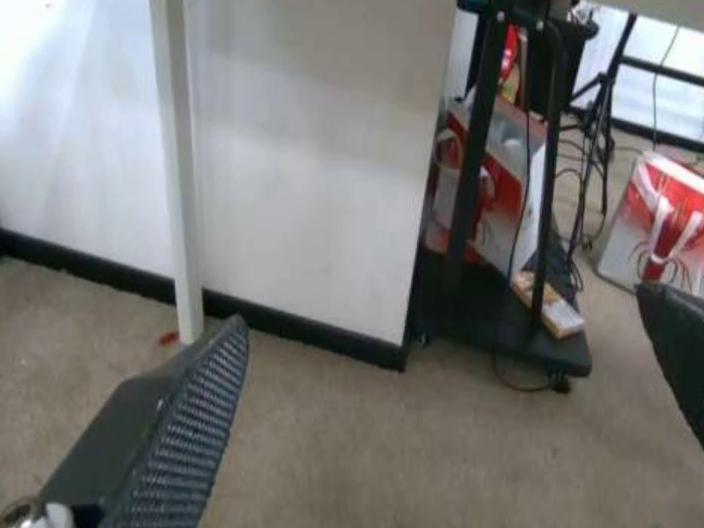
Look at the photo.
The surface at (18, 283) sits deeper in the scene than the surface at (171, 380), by 98.3 cm.
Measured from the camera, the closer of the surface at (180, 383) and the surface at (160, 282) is the surface at (180, 383).
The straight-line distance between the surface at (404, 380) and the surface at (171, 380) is 94.9 cm.
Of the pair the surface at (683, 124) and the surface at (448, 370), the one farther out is the surface at (683, 124).
